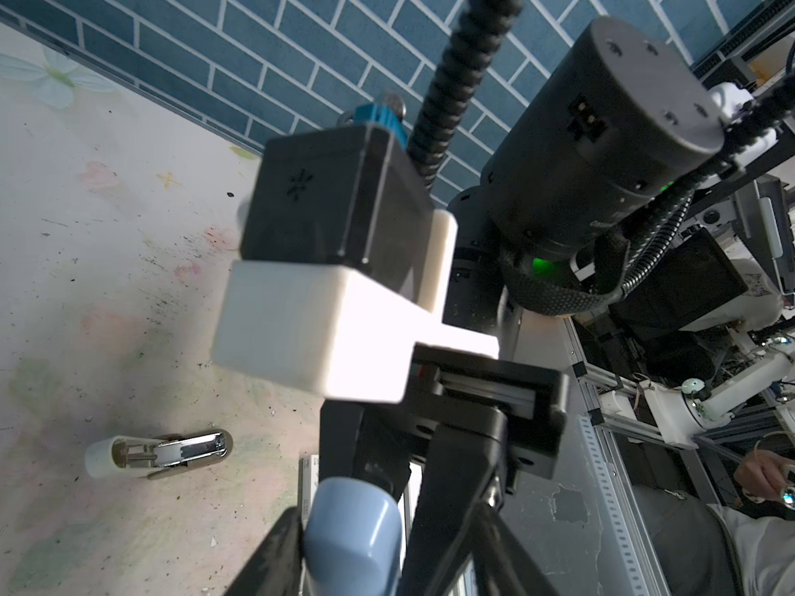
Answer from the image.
[request] Which way should the end effector shift to line up with the white-ended stapler, left or right? Tell me briefly.
[reply] Left, no doubt.
[request] Suppose you drive the end effector forward by 9 centimetres. Would you still come up short of the white-ended stapler?
[reply] yes
